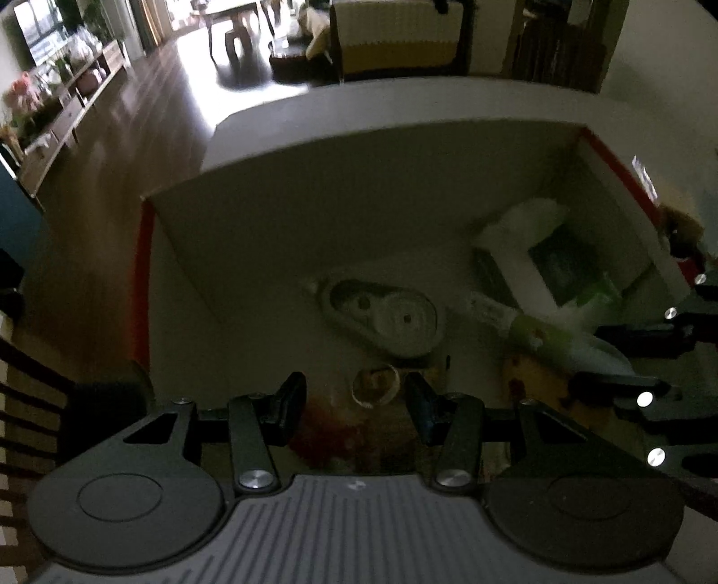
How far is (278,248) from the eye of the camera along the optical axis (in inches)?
8.08

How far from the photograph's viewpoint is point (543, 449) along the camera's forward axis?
63 mm

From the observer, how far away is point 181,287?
0.572 feet

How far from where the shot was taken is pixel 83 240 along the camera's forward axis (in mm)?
1258

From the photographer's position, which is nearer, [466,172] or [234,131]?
[466,172]

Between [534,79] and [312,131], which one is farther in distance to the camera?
[534,79]

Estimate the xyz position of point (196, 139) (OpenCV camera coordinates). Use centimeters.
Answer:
(-89.7, -89.9, 158.0)

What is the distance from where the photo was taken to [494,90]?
0.377 metres

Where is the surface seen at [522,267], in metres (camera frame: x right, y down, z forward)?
(0.108, -0.021, 0.201)

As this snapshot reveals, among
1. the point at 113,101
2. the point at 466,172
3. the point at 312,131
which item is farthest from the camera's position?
the point at 113,101

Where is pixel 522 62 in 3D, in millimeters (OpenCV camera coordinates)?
(1019, -1468, 1503)

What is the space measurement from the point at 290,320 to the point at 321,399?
0.056 metres

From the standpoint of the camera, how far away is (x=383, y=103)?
1.138 feet

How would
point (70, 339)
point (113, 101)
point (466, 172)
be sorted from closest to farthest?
point (466, 172), point (70, 339), point (113, 101)

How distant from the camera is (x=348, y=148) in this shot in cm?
16.1

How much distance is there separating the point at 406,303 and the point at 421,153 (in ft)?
0.308

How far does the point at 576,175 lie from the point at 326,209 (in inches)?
6.84

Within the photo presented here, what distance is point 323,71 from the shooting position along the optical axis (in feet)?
6.183

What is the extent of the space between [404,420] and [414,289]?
0.299 ft

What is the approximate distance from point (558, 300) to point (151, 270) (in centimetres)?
22.2

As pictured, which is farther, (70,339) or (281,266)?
(70,339)

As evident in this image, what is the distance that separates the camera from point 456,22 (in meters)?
1.265

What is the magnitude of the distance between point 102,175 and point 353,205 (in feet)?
6.900
